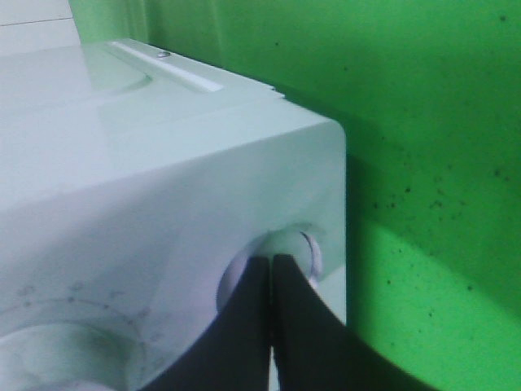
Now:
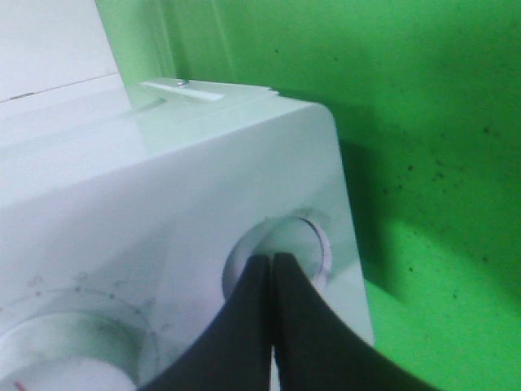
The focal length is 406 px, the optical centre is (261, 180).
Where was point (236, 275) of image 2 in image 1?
[231, 285]
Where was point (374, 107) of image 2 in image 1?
[378, 125]
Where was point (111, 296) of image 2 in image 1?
[106, 306]
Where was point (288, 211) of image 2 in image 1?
[288, 224]
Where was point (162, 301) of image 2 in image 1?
[155, 310]
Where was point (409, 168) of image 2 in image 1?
[407, 190]
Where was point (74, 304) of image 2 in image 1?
[65, 314]
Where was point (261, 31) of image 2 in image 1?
[260, 19]
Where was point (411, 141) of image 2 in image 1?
[414, 166]
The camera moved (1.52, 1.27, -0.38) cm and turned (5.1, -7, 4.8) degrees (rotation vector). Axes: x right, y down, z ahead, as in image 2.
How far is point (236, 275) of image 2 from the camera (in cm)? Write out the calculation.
Same point in image 1: (231, 285)
Lens distortion: small
With the camera's turn undone = (231, 285) rotated by (-5.1, 7, -4.8) degrees = (291, 325)
Shift in x = 291 - 236 = 55 px
Pixels from centre = 291 - 261 = 30 px
Depth = (focal length * move right - pixels from centre * move ahead) / shift = (406 * 1.52 - 30 * (-0.38)) / 55 = (617.12 - (-11.4)) / 55 = 628.52 / 55 = 11.4 cm
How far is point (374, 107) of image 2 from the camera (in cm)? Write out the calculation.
Same point in image 1: (378, 125)
Lens distortion: small
With the camera's turn undone = (378, 125) rotated by (-5.1, 7, -4.8) degrees = (429, 148)
Shift in x = 429 - 374 = 55 px
Pixels from centre = 429 - 261 = 168 px
Depth = (focal length * move right - pixels from centre * move ahead) / shift = (406 * 1.52 - 168 * (-0.38)) / 55 = (617.12 - (-63.84)) / 55 = 680.96 / 55 = 12.4 cm
